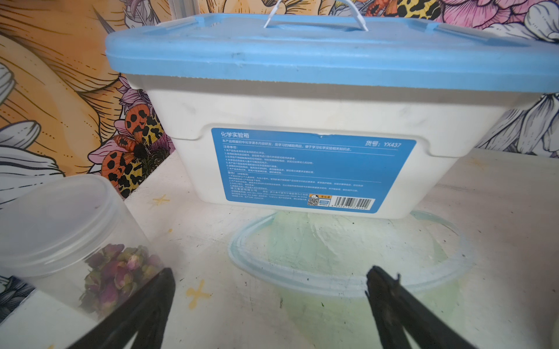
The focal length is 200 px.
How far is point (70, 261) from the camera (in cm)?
9.6
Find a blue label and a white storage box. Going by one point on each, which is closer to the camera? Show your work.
Blue label: pixel (334, 172), depth ≈ 19.1 cm
White storage box: pixel (329, 117), depth ≈ 15.1 cm
Depths: 15.1 < 19.1
Answer: white storage box
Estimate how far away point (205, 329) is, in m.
0.164
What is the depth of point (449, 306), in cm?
17.9
